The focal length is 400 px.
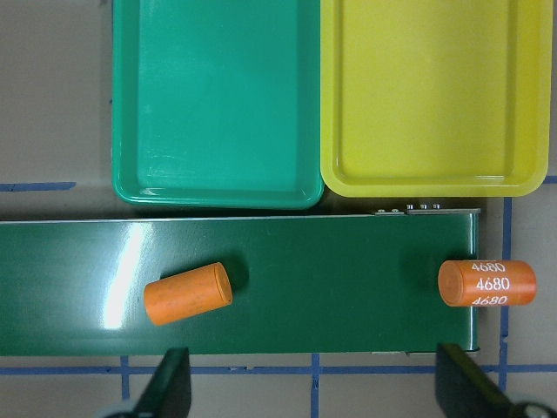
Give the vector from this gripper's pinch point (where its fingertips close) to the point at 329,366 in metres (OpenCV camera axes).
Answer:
(0.048, 0.145, 0.356)

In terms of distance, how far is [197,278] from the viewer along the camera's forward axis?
1.400ft

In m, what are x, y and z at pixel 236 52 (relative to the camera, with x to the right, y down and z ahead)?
(-0.058, -0.189, 0.495)

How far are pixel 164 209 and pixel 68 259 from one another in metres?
0.121

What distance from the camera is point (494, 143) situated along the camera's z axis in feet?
1.632

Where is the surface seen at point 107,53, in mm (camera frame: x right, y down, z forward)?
(-220, -191, 501)

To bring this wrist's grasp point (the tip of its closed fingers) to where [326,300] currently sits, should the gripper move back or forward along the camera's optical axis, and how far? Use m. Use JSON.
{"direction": "forward", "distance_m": 0.282}

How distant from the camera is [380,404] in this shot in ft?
1.699

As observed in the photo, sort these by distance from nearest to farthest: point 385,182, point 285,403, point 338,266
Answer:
point 338,266 → point 385,182 → point 285,403

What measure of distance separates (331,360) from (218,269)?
0.201m

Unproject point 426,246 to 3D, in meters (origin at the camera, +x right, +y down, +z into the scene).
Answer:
(0.155, 0.043, 0.437)

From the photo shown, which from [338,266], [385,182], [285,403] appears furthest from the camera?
[285,403]

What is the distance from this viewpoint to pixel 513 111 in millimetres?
491

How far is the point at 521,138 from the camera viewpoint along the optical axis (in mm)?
487

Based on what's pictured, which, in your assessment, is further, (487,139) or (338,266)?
(487,139)

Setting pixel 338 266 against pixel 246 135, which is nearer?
pixel 338 266

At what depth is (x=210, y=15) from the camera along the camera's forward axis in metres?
0.493

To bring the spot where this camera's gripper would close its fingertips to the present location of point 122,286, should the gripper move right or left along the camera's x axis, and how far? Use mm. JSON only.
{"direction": "left", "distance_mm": 190}

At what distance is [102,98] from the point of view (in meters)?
0.504

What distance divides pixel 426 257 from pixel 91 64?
1.523ft

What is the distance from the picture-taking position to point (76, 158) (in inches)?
20.05

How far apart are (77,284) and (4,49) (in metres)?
0.315

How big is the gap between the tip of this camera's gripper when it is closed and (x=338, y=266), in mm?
283

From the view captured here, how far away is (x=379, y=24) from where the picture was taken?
0.490 meters

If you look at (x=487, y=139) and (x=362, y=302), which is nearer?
(x=362, y=302)

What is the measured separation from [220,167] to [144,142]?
3.90 inches

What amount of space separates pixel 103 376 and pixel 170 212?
23.5 cm
